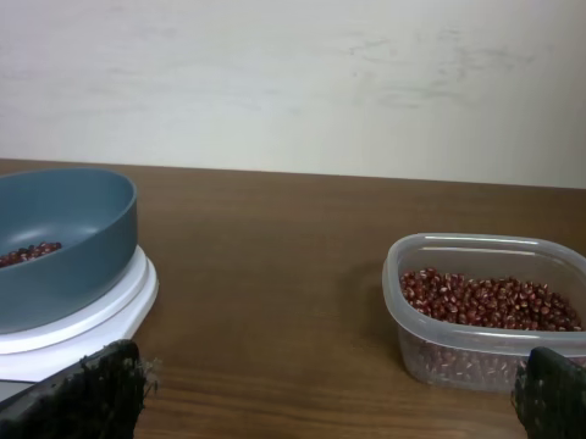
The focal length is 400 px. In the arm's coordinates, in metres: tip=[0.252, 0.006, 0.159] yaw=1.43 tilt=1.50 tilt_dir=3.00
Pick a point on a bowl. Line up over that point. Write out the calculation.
Bowl: pixel (48, 238)
Spot straight below the gripper: below the picture
Offset right in the picture ≈ -0.268 m
Offset up in the picture ≈ 0.243 m
Picture right, in the arm's axes = (cos(yaw), sin(yaw)) = (cos(1.43), sin(1.43)) = (0.140, 0.990)
Picture up, in the arm's axes = (-sin(yaw), cos(yaw)) = (-0.990, 0.140)
Move = offset right · picture right + offset up · picture up = -0.268 · (0.140, 0.990) + 0.243 · (-0.990, 0.140) = (-0.278, -0.231) m
New position = tip + move = (0.252, 0.006) + (-0.278, -0.231) = (-0.026, -0.225) m
Length of the move = √((-0.278)² + (-0.231)²) = 0.361 m
Lined up to begin with (within 0.02 m)? 0.361 ≥ 0.02, so no
